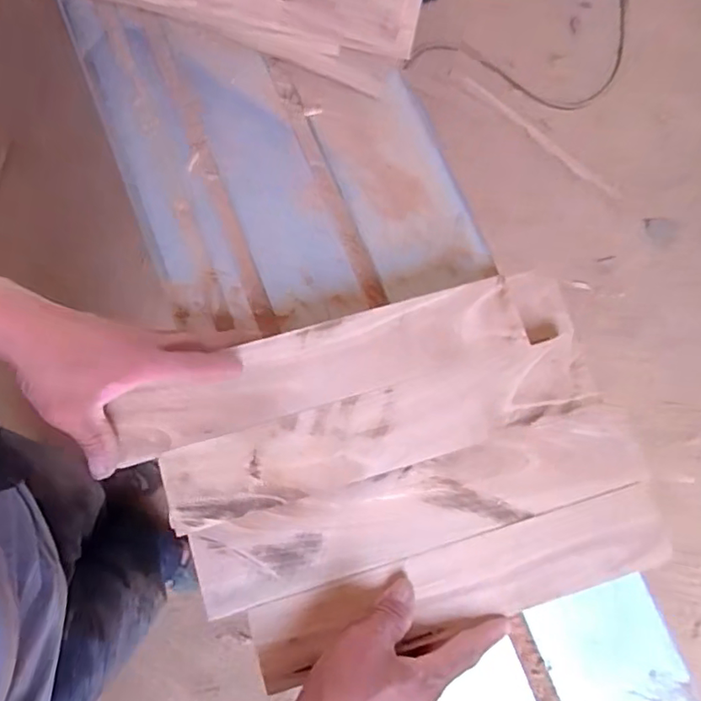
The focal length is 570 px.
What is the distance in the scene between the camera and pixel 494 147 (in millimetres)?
1591

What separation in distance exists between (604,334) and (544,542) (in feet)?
3.727

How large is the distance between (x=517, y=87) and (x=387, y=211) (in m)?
1.287

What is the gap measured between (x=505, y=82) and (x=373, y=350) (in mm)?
1431

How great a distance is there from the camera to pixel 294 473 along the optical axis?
427 millimetres

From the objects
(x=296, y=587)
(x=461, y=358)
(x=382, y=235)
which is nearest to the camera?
(x=296, y=587)

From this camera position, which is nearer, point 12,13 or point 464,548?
point 464,548

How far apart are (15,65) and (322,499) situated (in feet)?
6.221

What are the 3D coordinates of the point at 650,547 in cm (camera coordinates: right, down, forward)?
(23.0, 15.2, 44.7)

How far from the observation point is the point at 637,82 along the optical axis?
66.74 inches

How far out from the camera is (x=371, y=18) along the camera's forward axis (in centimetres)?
47.4

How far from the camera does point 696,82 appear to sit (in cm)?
172.5

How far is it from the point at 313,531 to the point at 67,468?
20.06 inches

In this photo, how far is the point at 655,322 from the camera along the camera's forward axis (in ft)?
4.914

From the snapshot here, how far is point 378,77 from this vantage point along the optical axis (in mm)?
564

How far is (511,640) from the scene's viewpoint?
47.8 centimetres

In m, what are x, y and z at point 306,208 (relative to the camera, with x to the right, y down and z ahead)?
(-0.044, -0.135, 0.546)

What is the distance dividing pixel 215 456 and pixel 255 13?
0.377 metres

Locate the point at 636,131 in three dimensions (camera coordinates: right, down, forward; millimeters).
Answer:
(782, -599, 1643)

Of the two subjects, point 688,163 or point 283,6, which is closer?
point 283,6

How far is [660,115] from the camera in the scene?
1670mm

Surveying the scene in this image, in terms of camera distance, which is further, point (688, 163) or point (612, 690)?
point (688, 163)

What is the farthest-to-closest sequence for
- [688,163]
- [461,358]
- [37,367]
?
[688,163] > [461,358] > [37,367]
